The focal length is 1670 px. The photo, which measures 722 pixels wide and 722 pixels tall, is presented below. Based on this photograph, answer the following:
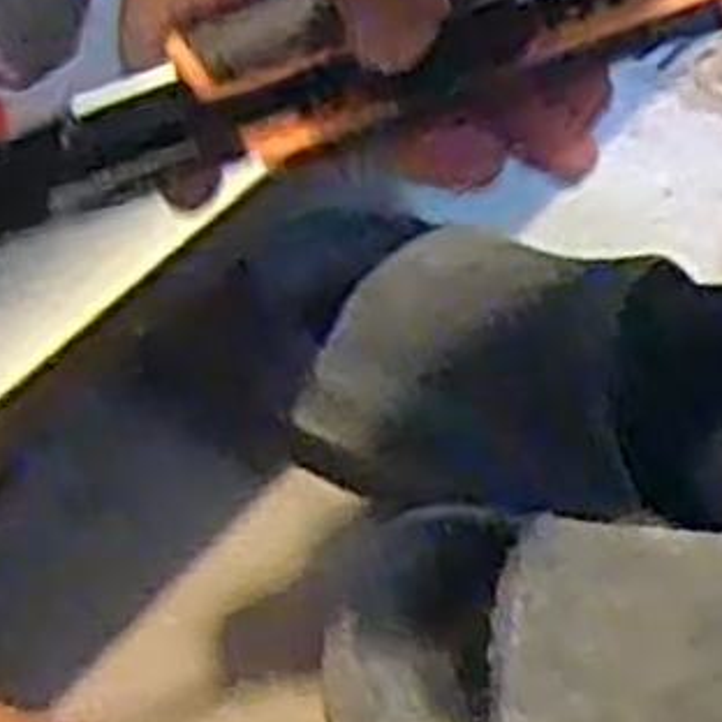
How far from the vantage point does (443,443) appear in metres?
0.557

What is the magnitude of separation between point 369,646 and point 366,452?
0.096 meters

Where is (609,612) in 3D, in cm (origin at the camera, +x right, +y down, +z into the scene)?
(7.1, 7.2, 47.4)

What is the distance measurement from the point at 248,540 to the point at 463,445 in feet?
0.296

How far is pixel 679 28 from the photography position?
36.0 cm

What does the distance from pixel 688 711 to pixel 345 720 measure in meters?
0.105

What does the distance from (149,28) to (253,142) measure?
0.030m

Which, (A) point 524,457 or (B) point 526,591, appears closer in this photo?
(B) point 526,591

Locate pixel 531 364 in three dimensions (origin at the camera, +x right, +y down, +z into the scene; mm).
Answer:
(54, 1, 533)

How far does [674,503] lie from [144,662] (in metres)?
0.181

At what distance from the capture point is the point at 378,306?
1.817 ft

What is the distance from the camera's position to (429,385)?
551 millimetres

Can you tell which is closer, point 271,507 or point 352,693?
point 352,693

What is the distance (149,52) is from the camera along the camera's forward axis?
330mm

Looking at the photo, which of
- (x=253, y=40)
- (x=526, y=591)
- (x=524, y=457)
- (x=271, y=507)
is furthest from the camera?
(x=271, y=507)

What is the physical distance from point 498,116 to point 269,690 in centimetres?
25.9

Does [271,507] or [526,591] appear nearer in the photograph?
[526,591]

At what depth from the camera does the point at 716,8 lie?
361 mm

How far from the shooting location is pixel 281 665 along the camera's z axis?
554 mm

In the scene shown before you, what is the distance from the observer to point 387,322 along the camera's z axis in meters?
0.553

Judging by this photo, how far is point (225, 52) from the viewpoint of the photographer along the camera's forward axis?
32.5 cm

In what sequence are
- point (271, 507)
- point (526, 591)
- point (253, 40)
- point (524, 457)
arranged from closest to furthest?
1. point (253, 40)
2. point (526, 591)
3. point (524, 457)
4. point (271, 507)

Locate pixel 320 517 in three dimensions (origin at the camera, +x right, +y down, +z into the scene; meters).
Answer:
(-0.015, 0.057, 0.600)
